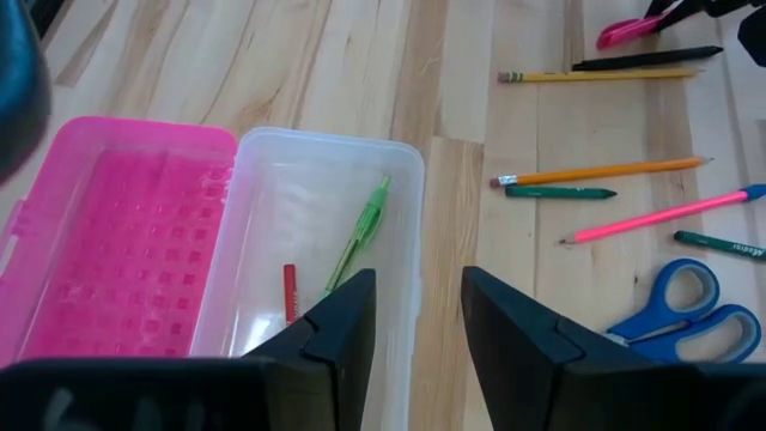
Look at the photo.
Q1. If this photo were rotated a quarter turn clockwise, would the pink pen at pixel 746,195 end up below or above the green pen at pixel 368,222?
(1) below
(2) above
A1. 1

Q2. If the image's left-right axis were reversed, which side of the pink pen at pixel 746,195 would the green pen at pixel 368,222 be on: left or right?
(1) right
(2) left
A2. 1

